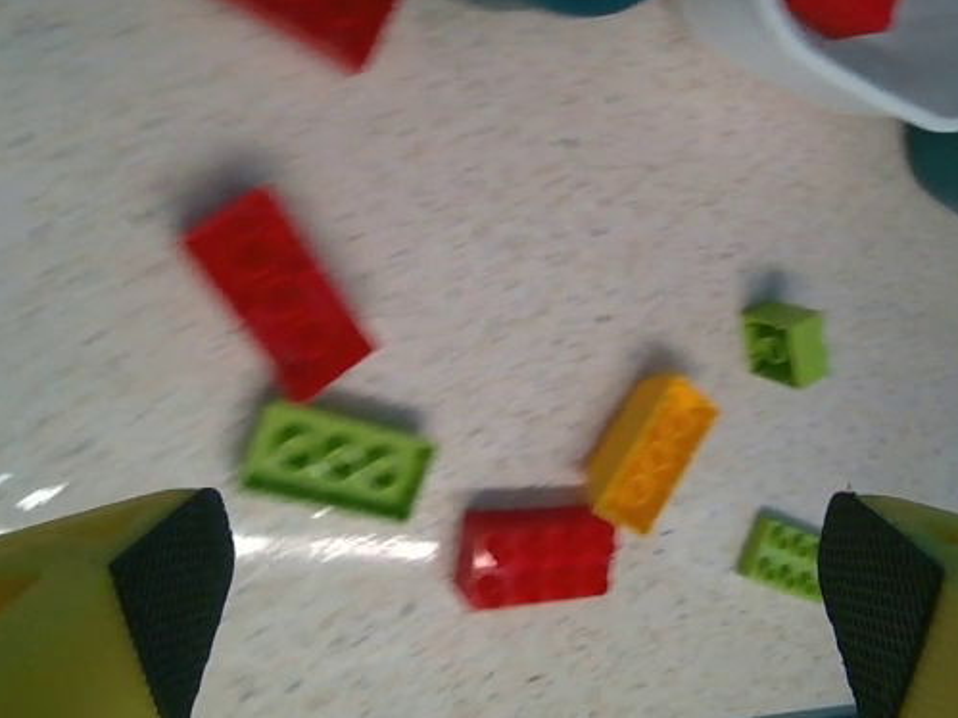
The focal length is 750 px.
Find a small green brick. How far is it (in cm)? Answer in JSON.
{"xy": [786, 335], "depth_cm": 33.3}
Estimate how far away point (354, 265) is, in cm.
26.3
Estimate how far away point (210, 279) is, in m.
0.221
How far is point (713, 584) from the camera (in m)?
0.361
